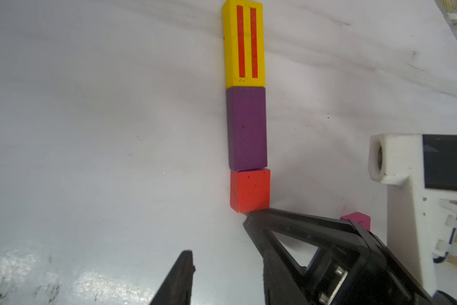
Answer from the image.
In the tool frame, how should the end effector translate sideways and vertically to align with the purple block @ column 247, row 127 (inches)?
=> 0.5 to the right, then 1.0 up
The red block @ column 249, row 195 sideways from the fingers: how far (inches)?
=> 0.6 to the right
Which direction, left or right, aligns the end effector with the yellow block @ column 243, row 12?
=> right
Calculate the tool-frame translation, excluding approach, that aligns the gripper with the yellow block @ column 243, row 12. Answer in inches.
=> 0.4 to the right, then 3.9 up
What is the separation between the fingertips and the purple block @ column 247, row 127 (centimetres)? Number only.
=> 9.1
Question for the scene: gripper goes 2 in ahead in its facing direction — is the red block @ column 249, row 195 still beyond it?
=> yes
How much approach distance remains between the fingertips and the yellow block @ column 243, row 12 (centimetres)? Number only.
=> 11.3
